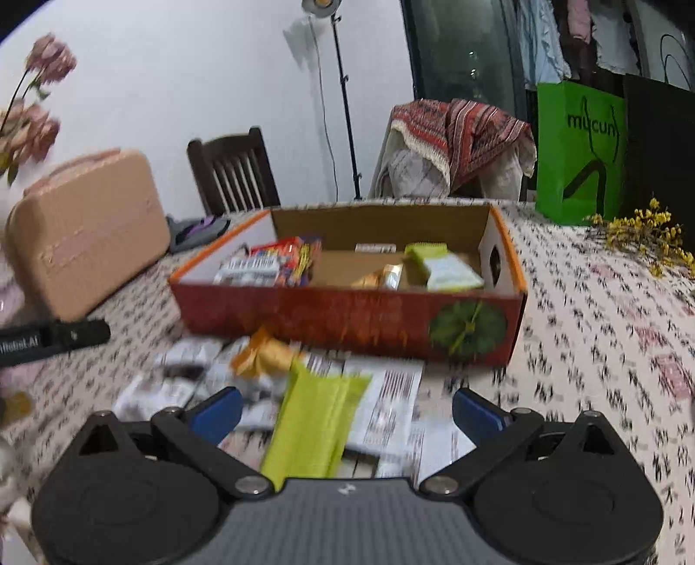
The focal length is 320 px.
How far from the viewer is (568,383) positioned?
20.8 centimetres

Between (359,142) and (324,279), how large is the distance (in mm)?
1504

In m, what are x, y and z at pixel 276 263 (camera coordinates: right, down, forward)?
(-0.071, -0.050, 0.313)

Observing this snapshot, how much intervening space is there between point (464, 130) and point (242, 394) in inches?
42.31

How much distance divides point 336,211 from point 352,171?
1412 millimetres

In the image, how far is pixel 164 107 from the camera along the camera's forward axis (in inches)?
26.16

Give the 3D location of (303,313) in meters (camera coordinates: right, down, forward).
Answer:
(-0.036, 0.000, 0.258)

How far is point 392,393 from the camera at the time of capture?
21.7 centimetres

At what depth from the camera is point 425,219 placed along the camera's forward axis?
15.98 inches

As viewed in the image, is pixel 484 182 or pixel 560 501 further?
pixel 484 182

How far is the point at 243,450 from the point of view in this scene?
0.204 metres

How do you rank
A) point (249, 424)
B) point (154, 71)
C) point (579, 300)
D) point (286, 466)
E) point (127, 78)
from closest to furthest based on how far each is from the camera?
1. point (286, 466)
2. point (249, 424)
3. point (579, 300)
4. point (127, 78)
5. point (154, 71)

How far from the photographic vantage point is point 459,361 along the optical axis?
0.243m

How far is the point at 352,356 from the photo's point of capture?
269 mm

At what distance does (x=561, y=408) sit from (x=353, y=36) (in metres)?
1.913

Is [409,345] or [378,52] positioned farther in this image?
[378,52]

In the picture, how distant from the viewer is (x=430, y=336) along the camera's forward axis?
236 mm

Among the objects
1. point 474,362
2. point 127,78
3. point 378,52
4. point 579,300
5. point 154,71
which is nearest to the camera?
point 474,362

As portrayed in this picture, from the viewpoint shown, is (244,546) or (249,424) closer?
(244,546)

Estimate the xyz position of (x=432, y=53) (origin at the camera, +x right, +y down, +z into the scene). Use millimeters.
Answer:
(492, -1525, 1393)

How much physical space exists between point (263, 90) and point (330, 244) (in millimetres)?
1151

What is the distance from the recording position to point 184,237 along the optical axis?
1.998 ft

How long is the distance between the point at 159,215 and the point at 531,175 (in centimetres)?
129.2
